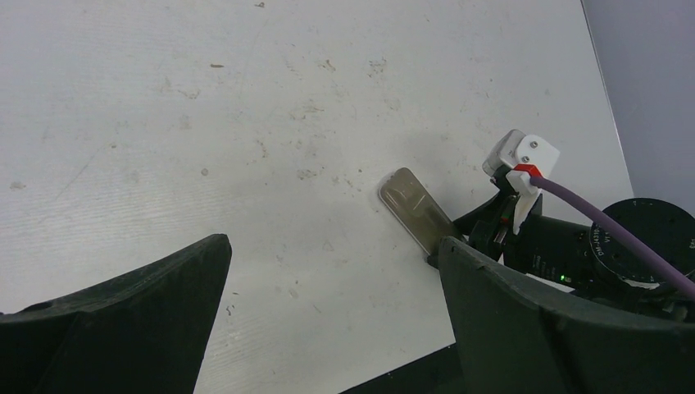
camera depth of the surface at <137, 185> ... 30.8 cm
depth of the surface at <320, 155> ... 38.9 cm
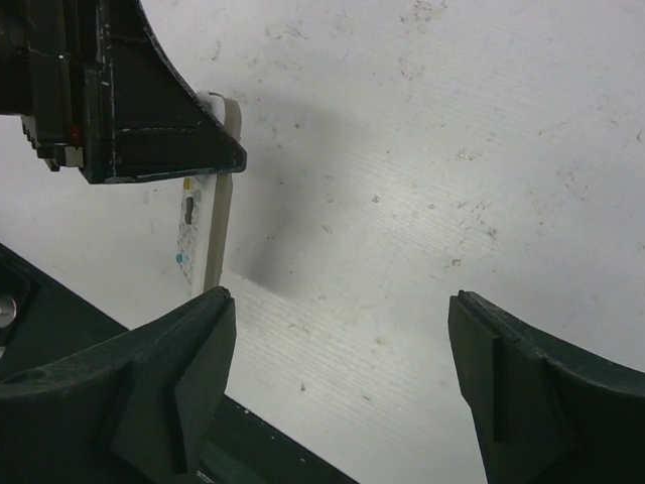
camera depth of the surface at <434, 333> ... 31.6 cm
depth of the surface at <310, 243> ... 35.3 cm
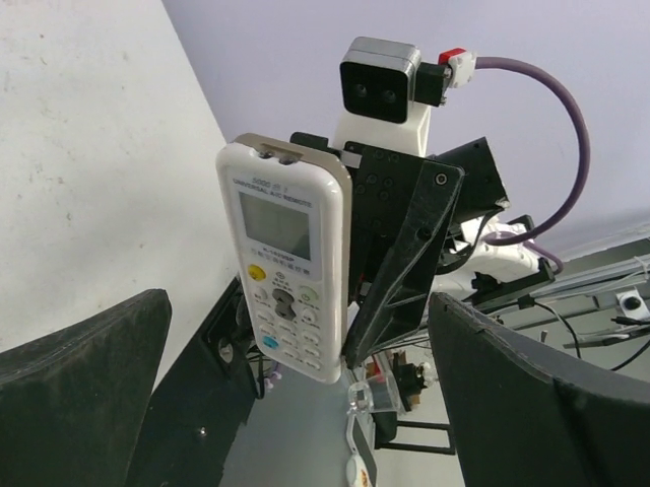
camera depth of the surface at <325, 123> ... 79.0 cm
depth of the surface at <19, 388> ... 7.2 cm
